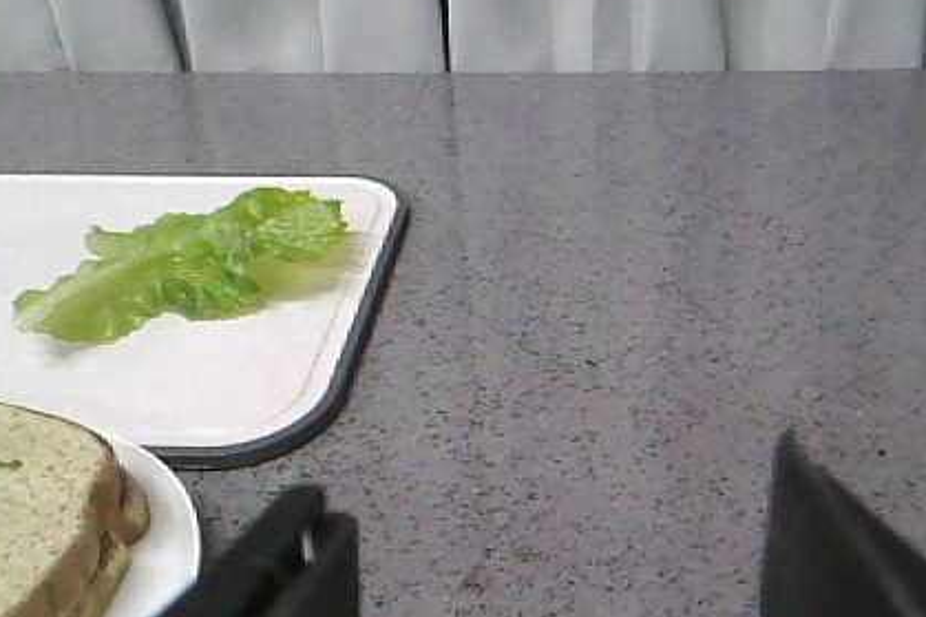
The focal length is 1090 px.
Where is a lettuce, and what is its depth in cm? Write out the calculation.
Pixel: (193, 266)
Edge pixels: (16, 309), (346, 226)
Apparent size = sqrt((346 - 16)**2 + (309 - 226)**2) = 340 px
Actual size ~ 15.0 cm
Distance = focal length * actual size / apparent size = 1090 * 15.0 / 340 = 48.1 cm
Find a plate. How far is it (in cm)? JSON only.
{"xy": [164, 569], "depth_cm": 36.4}
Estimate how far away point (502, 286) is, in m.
0.537
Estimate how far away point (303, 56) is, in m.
0.806
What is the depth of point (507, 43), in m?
0.786
